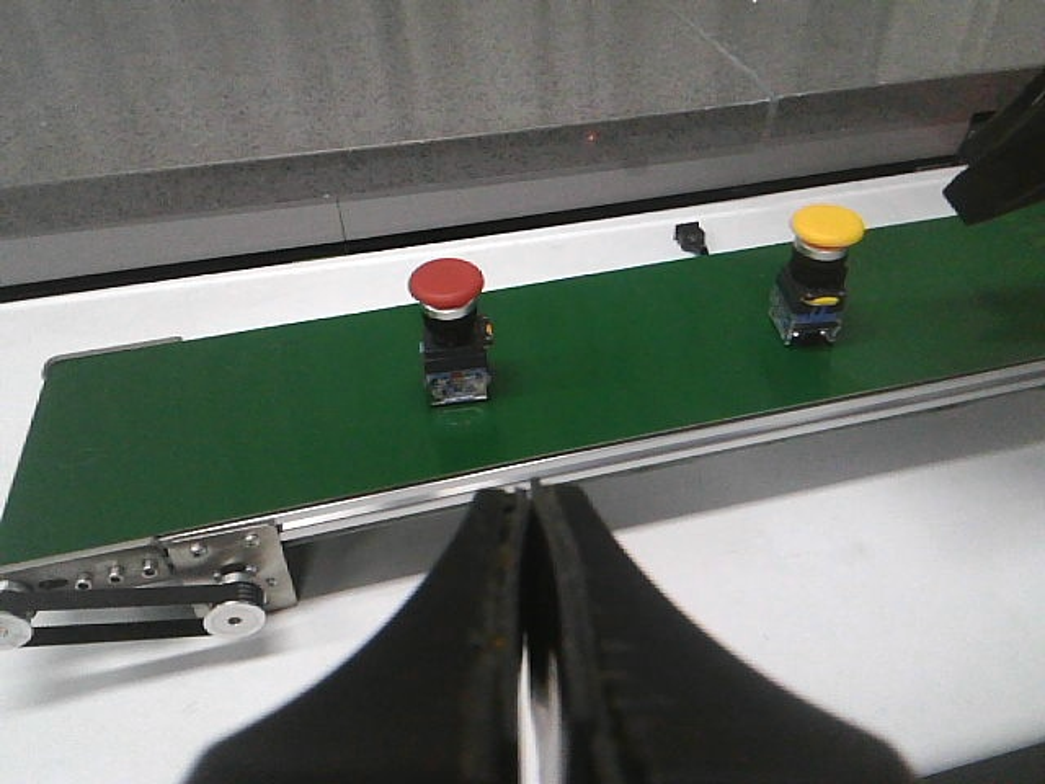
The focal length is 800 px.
Planning a pinch grasp: is the red button at pixel column 444, row 285 narrower than the 0.6 inches finger gap?
No.
How far off is the yellow button at pixel column 822, row 224 from the green conveyor belt at pixel column 160, row 440?
roughly 14 inches
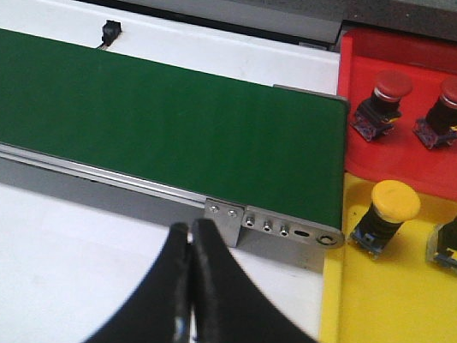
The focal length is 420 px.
Planning a pinch grasp: is the yellow button at pixel column 396, row 202 narrower than the 3 inches finger gap?
Yes.
How far off is the green conveyor belt at pixel column 216, row 136 from the red tray at pixel column 394, row 157?
roughly 8 inches
